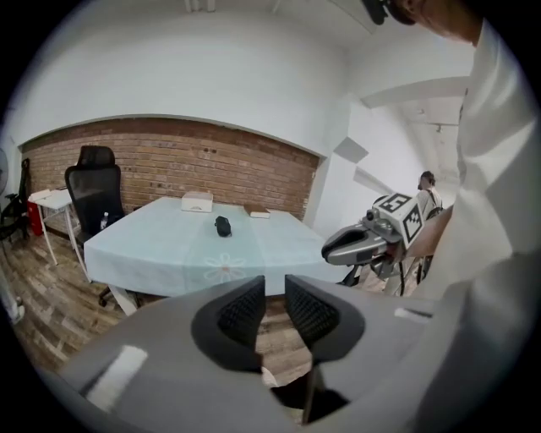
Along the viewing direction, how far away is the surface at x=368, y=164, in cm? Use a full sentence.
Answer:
The camera sees the surface at x=368, y=164 at a depth of 138.1 cm.
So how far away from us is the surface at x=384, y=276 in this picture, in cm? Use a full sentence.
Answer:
The surface at x=384, y=276 appears at a camera distance of 19.8 cm.
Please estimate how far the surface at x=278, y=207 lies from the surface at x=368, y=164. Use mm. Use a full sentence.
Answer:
A string stretched from the surface at x=278, y=207 to the surface at x=368, y=164 would measure 1345 mm.
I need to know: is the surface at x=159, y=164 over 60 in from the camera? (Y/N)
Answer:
N
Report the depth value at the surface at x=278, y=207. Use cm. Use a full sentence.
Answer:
From the lens, the surface at x=278, y=207 is about 133.2 cm away.
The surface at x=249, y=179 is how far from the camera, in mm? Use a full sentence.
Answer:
From where the picture was taken, the surface at x=249, y=179 is about 1146 mm away.
